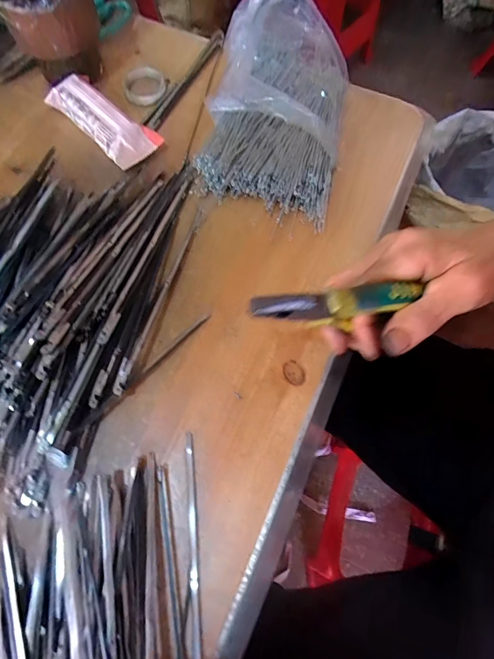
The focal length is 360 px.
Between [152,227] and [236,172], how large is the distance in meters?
0.10

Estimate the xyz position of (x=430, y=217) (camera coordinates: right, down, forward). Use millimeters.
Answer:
(226, -138, 443)

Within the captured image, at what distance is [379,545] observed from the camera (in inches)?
30.37

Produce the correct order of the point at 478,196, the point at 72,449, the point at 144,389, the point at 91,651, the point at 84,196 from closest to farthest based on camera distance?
1. the point at 91,651
2. the point at 72,449
3. the point at 144,389
4. the point at 84,196
5. the point at 478,196

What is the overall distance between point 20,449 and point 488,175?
815 mm

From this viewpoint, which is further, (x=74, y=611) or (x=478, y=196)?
(x=478, y=196)

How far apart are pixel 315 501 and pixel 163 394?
659 mm

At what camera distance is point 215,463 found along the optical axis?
26.4 cm

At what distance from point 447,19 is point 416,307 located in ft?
7.12

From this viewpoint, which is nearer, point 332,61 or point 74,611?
point 74,611

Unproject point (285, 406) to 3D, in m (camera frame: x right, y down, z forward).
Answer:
(0.030, 0.060, 0.279)

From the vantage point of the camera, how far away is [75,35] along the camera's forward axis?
1.158 feet

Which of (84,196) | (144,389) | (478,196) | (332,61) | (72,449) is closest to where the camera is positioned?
(72,449)

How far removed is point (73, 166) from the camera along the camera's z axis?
0.36m

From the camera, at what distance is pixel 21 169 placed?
14.19 inches

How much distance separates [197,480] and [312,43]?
445 mm

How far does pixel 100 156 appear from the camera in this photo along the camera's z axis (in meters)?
0.36

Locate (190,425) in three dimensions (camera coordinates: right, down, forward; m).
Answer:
(-0.043, 0.072, 0.272)

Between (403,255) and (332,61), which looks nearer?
(403,255)

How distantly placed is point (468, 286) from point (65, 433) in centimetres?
27.0

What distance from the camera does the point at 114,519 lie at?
24.3cm

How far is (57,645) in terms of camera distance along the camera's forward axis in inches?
8.21

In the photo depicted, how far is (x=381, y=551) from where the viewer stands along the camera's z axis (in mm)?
767
